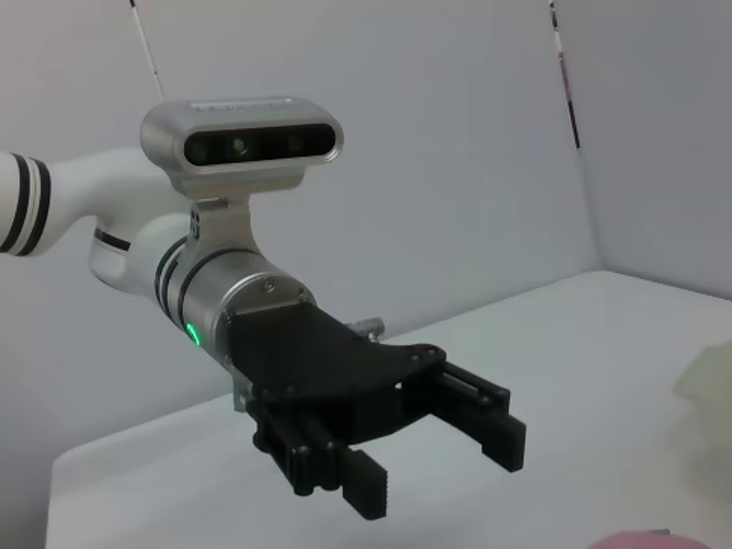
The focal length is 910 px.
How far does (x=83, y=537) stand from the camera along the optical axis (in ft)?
2.174

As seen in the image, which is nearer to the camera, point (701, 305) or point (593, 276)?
point (701, 305)

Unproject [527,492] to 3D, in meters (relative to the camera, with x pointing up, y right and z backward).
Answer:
(-0.135, 0.100, -0.562)

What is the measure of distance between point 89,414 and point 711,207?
0.600 m

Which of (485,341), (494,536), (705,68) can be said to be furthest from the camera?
(485,341)

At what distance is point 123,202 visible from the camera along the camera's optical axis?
543 millimetres

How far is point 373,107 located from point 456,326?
0.773ft

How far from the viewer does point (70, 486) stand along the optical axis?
768 mm

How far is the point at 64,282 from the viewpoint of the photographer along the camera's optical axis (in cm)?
84.7

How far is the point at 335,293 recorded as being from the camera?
93.6cm

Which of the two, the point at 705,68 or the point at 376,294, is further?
the point at 376,294

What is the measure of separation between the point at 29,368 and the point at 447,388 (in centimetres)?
57.3

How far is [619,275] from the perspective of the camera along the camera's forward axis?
0.971 m

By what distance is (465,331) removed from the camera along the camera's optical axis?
3.002 feet

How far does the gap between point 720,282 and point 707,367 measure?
309 mm

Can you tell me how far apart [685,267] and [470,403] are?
54.0cm

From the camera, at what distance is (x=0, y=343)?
83.8 centimetres

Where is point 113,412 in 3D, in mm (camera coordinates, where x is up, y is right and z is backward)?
(-134, -243, -881)

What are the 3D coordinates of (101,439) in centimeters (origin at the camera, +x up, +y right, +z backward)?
(-15.7, -25.0, -86.5)

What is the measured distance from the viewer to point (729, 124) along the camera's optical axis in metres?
0.746

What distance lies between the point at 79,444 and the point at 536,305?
1.551ft

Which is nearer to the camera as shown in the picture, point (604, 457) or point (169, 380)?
point (604, 457)

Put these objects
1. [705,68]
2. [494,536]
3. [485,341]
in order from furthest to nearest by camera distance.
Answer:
[485,341], [705,68], [494,536]
